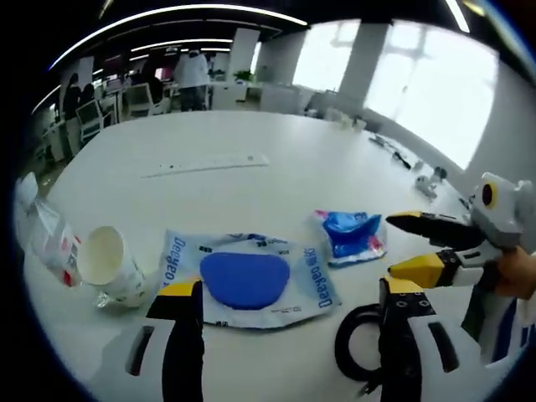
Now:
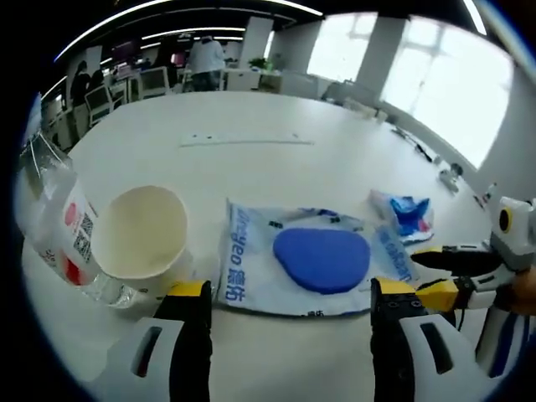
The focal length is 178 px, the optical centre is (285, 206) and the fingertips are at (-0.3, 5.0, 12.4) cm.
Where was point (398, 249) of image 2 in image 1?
[321, 273]
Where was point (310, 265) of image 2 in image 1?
[226, 284]
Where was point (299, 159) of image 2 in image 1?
[250, 183]
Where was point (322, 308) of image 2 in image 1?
[227, 320]
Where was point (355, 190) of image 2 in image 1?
[300, 210]
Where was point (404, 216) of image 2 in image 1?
[344, 236]
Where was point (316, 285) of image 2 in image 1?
[229, 301]
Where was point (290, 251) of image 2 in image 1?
[211, 273]
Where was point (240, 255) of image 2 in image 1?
[174, 272]
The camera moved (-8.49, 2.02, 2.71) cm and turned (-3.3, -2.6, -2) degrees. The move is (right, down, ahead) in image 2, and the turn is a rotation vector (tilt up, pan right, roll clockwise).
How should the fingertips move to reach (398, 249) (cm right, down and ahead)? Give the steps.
Match in image 1: (321, 273)
Lens distortion: too large to triangulate
Estimated depth ≈ 18.6 cm
Right of the camera ≈ 14.2 cm
Down from the camera ≈ 5.3 cm
Offset = (right, down, depth) − fingertips = (14.2, 5.3, 18.6) − (-0.3, 5.0, 12.4) = (14.5, 0.3, 6.2) cm
If I closed now, would that point be between the fingertips? no
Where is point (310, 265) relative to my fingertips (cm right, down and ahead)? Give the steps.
Match in image 1: (226, 284)
Lens distortion: too large to triangulate
Estimated depth ≈ 16.0 cm
Right of the camera ≈ 2.4 cm
Down from the camera ≈ 5.5 cm
Offset = (right, down, depth) − fingertips = (2.4, 5.5, 16.0) − (-0.3, 5.0, 12.4) = (2.7, 0.5, 3.6) cm
If I closed now, would that point be between the fingertips? no
